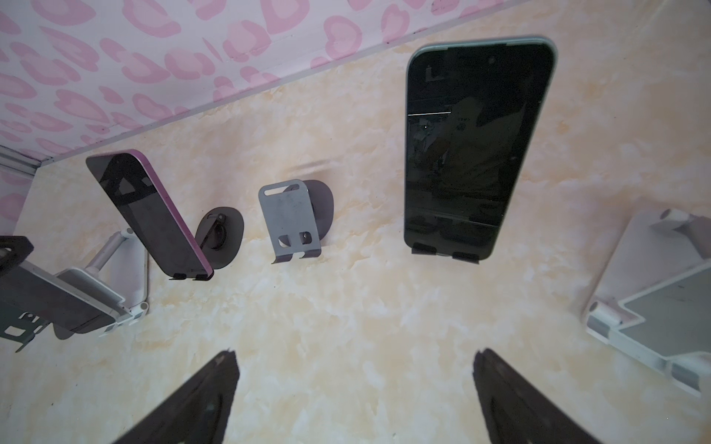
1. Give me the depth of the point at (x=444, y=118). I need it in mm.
I'd say 147 mm.
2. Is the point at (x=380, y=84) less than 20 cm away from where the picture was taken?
No
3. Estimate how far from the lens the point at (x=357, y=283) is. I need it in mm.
Estimated at 271 mm.
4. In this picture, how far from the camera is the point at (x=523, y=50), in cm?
11.7 cm from the camera.
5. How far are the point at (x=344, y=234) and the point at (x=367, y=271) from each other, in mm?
About 49 mm apart.
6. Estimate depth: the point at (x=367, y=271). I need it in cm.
27.1 cm, roughly.
